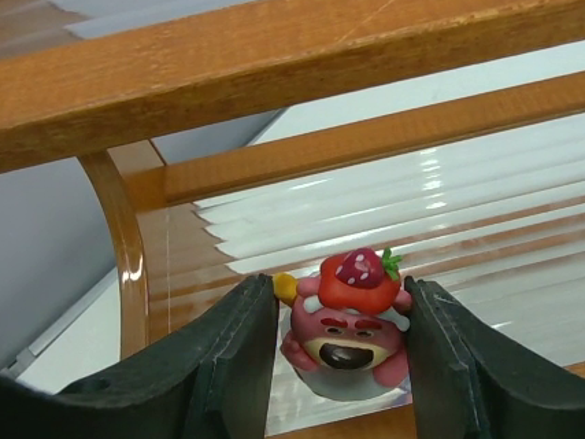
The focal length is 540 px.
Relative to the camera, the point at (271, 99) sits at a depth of 0.083 meters.
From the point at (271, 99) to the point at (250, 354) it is 0.041 meters.
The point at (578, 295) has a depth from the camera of 0.187 meters.
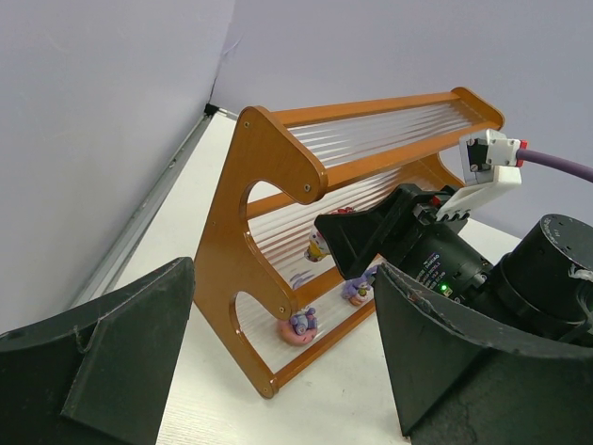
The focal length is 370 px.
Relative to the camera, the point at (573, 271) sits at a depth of 0.216 meters.
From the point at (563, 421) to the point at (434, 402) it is 0.039 meters.
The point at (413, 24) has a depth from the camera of 0.726 meters.
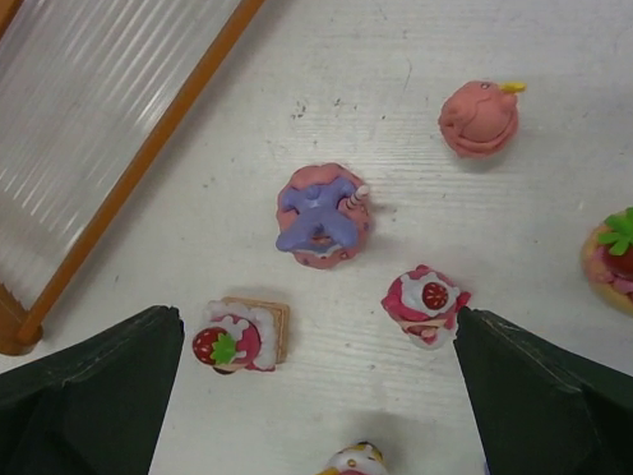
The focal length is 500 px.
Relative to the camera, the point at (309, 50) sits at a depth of 0.325 meters.
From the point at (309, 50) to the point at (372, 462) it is 0.253 meters.
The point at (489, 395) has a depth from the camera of 0.120 meters.
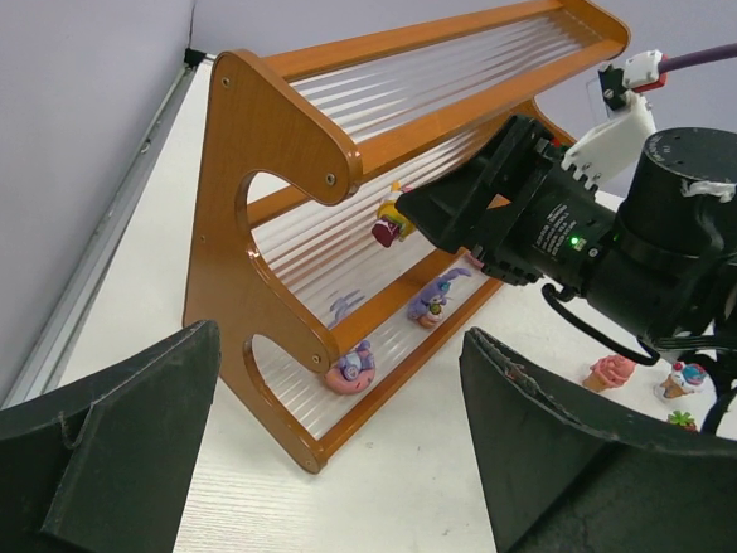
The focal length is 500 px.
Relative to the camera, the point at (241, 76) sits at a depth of 0.264 meters.
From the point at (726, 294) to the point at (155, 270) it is 0.484 meters.
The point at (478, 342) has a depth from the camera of 0.131 meters.
